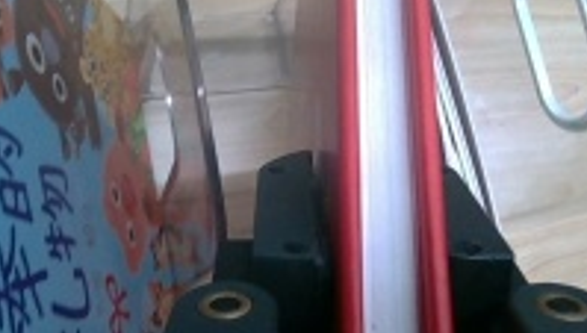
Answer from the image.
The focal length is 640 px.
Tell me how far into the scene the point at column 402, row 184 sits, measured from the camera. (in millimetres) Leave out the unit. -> 80
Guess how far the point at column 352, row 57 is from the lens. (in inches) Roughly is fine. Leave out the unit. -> 3
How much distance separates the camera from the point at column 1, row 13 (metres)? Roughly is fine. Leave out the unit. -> 0.18
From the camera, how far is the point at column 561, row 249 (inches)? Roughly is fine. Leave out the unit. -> 15
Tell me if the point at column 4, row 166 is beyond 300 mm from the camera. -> No
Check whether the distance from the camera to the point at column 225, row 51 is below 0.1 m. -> No
